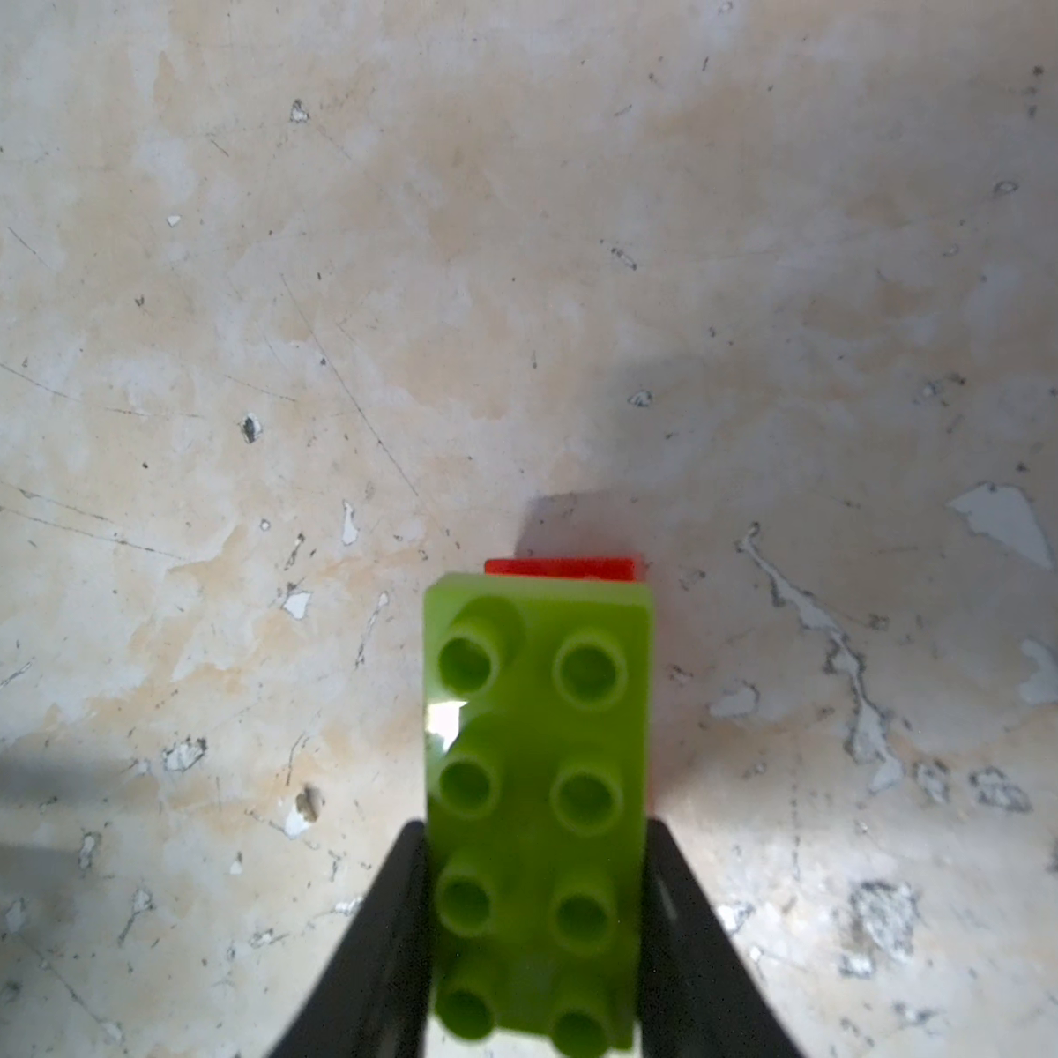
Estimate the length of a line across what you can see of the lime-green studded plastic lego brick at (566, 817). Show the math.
Real size ≈ 2.8 cm
Opposite edges: (427, 812), (643, 820)
Size in pixels = √((643 - 427)² + (820 - 812)²) = 216 px
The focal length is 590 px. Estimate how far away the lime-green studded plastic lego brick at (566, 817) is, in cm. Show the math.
Depth = focal length · real size / size in pixels = 590 · 2.8 / 216 = 7.6 cm
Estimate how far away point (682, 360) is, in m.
0.13
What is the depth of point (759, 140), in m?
0.13
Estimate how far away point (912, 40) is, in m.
0.12
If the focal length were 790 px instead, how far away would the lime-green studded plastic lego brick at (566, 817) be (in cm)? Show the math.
Depth = focal length · real size / size in pixels = 790 · 2.8 / 216 = 10.2 cm
